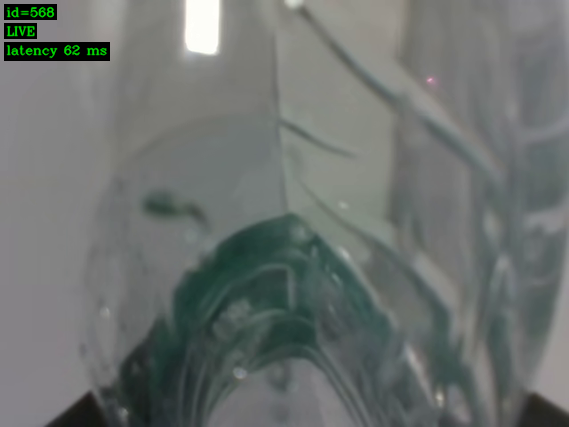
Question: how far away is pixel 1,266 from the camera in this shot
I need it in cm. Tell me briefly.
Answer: About 21.3 cm from the camera.

